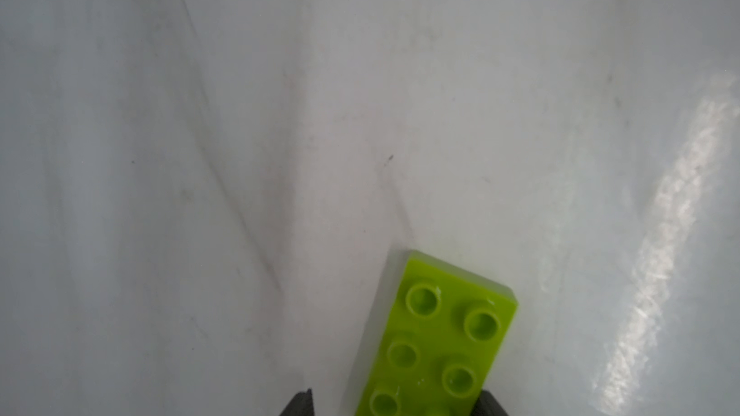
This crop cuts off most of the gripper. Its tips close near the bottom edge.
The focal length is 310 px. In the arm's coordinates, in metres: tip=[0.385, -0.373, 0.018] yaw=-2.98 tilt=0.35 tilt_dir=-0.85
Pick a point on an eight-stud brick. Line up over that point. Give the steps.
Eight-stud brick: pixel (431, 374)
Going straight down, the gripper lands at: (393, 410)
Offset right in the image ≈ 0.012 m
Offset up in the image ≈ 0.016 m
Image right, in the arm's axes = (cos(yaw), sin(yaw)) = (cos(-2.98), sin(-2.98)) = (-0.987, -0.161)
Image up, in the arm's axes = (-sin(yaw), cos(yaw)) = (0.161, -0.987)
Move = offset right × image right + offset up × image up = 0.012 × (-0.987, -0.161) + 0.016 × (0.161, -0.987) = (-0.009, -0.018) m
Goal = tip + move = (0.385, -0.373) + (-0.009, -0.018) = (0.376, -0.391) m
Length of the move = √((-0.009)² + (-0.018)²) = 0.02012 m
Already lined up (within 0.02 m)? 0.02012 ≥ 0.02, so no
